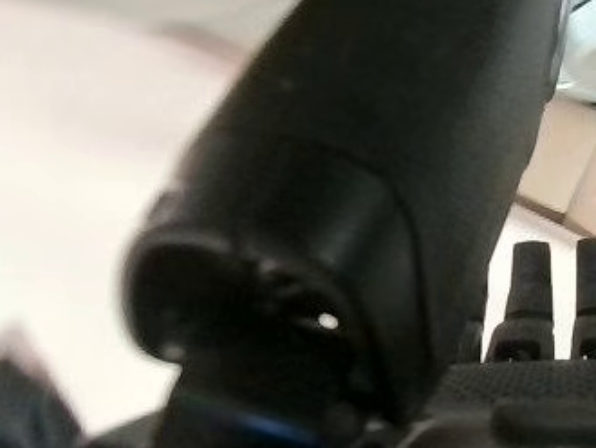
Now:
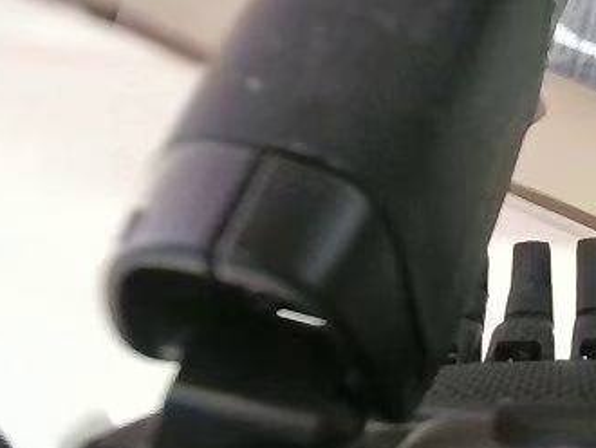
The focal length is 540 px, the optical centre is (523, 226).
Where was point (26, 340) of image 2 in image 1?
out of view
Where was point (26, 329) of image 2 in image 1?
out of view
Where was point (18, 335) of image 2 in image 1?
out of view
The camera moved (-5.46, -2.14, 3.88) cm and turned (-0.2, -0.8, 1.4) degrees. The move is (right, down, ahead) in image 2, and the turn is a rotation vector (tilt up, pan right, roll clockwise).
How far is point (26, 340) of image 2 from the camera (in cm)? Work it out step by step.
In image 1: out of view, so can't triangulate
Depth by eye ≈ 23.4 cm
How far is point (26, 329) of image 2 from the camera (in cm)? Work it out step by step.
In image 1: out of view, so can't triangulate
Depth by eye ≈ 23.5 cm
